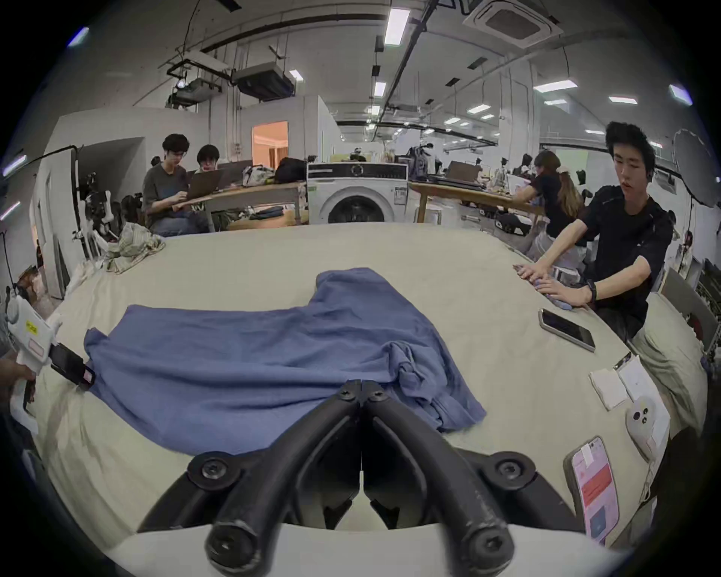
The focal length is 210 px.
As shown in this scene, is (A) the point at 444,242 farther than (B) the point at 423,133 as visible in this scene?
No

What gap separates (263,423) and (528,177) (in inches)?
89.59

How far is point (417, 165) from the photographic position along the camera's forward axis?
1.416m

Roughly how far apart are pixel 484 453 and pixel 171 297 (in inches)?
24.41

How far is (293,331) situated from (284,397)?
0.101 m

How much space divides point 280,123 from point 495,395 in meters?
6.711

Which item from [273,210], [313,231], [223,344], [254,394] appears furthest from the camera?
[273,210]

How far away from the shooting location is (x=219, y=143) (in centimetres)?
392.2

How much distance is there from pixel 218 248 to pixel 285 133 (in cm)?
593.3

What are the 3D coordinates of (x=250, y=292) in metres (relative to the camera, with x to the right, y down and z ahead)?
(-0.224, 0.007, 0.398)

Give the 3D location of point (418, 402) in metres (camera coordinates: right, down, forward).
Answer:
(0.061, 0.119, 0.199)

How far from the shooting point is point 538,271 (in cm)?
48.9

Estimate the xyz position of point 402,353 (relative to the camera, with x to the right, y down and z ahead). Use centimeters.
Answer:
(5.0, 7.8, 24.5)

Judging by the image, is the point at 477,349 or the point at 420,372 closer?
the point at 420,372

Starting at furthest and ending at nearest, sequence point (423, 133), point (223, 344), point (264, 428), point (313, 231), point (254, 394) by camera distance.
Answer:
point (423, 133) → point (313, 231) → point (223, 344) → point (254, 394) → point (264, 428)

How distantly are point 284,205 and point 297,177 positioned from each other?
0.833 meters

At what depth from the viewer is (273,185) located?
1.119 m

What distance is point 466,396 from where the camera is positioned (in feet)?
0.655

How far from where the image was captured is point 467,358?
0.264m

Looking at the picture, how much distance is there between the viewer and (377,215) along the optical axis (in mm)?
1257

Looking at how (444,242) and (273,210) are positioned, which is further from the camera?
(273,210)

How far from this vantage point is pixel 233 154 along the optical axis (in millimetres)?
4343

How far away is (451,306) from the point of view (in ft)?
1.216
